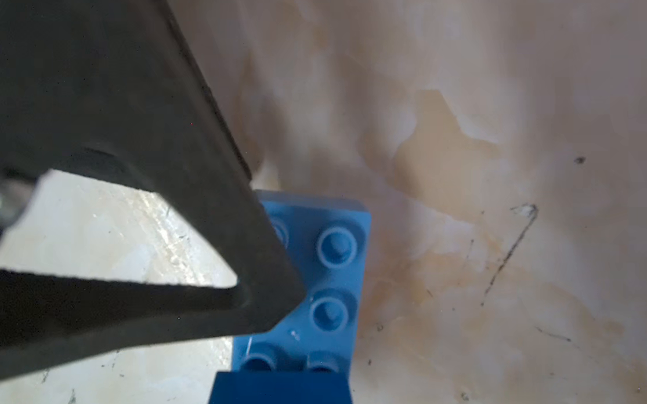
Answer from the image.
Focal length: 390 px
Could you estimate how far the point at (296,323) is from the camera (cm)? Somewhere near 9.6 cm.
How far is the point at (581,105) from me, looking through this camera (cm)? The camera is 13.1 cm from the point at (581,105).
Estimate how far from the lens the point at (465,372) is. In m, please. That's 0.142 m.
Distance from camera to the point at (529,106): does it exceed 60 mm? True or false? true
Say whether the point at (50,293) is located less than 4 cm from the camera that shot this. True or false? false
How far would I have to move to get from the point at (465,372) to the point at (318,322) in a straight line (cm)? Somewhere around 7.6 cm.
